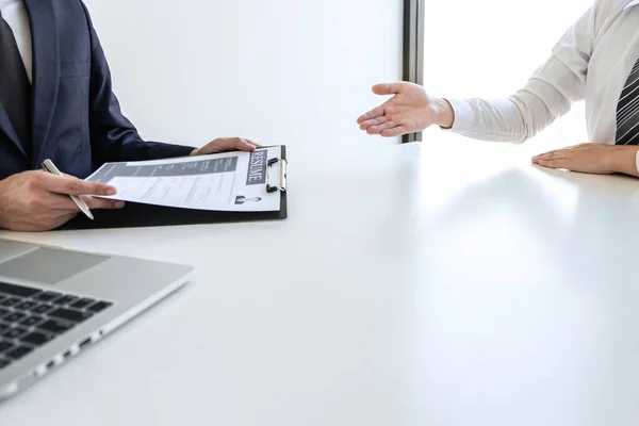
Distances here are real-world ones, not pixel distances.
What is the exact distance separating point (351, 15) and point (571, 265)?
6.43 ft

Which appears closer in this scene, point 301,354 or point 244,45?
point 301,354

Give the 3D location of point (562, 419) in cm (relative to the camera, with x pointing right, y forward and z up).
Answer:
(17, 40, -14)

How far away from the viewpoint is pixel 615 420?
40 cm

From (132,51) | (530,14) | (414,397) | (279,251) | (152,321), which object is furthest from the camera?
(530,14)

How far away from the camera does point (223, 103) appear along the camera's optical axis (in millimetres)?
2129

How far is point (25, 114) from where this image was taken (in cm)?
109

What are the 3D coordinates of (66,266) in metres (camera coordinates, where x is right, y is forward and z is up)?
(-0.27, 0.61, -0.06)

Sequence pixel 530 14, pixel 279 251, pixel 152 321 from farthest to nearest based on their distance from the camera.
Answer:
pixel 530 14, pixel 279 251, pixel 152 321

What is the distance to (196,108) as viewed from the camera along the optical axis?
81.0 inches

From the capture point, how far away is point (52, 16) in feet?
3.77

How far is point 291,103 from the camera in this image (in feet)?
7.59

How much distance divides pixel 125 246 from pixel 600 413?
568mm

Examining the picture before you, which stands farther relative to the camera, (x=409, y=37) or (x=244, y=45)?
(x=409, y=37)

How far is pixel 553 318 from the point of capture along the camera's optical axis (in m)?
0.53

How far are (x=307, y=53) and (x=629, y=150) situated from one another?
4.91 ft

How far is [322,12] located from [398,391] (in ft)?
6.94

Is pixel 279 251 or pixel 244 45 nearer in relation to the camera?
pixel 279 251

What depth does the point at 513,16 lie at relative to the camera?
91.9 inches

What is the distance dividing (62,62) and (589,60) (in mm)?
1141

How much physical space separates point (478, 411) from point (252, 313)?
229 mm

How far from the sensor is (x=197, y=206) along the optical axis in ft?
2.67

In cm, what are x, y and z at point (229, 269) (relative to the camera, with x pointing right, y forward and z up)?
(-10, 65, -6)
